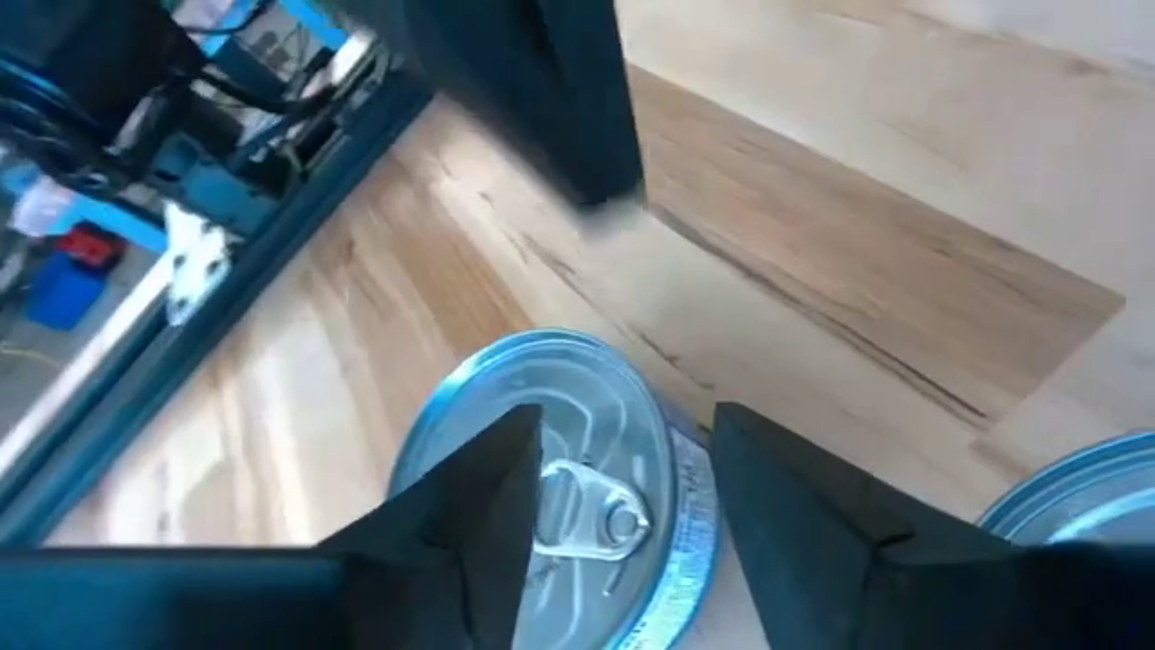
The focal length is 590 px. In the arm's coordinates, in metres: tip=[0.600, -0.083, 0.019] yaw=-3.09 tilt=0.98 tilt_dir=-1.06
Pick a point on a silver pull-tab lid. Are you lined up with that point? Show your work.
Silver pull-tab lid: pixel (603, 531)
Going straight down, the gripper lands at: (672, 452)
Error right in the image ≈ -0.018 m
Error up in the image ≈ -0.013 m
Image right, in the arm's axes = (cos(yaw), sin(yaw)) = (cos(-3.09), sin(-3.09)) = (-0.999, -0.052)
Image up, in the arm's axes = (-sin(yaw), cos(yaw)) = (0.052, -0.999)
Move = error right × image right + error up × image up = -0.018 × (-0.999, -0.052) + (-0.013) × (0.052, -0.999) = (0.017, 0.014) m
Goal = tip + move = (0.600, -0.083) + (0.017, 0.014) = (0.617, -0.069) m
Distance to move = √(0.017² + 0.014²) = 0.022 m
Lined up (within 0.02 m)? 0.022 ≥ 0.02, so no
